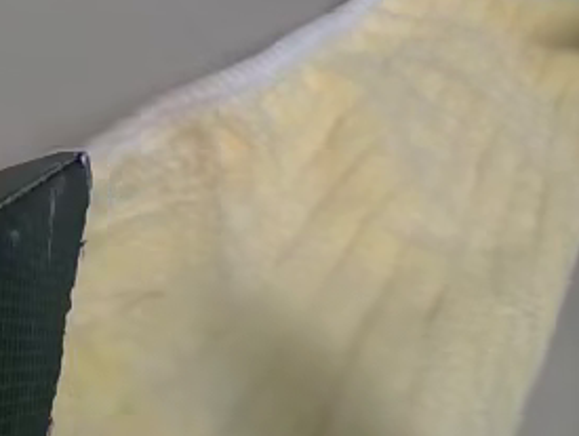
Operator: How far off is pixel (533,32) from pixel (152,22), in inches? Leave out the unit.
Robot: 9.0
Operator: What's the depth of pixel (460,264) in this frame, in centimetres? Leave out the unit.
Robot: 24.1
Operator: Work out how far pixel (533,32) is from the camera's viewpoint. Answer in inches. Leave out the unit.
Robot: 16.2
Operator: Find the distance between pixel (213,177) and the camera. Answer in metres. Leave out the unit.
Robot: 0.208
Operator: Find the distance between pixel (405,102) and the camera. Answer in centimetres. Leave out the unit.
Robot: 29.4
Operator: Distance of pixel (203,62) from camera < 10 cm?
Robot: no
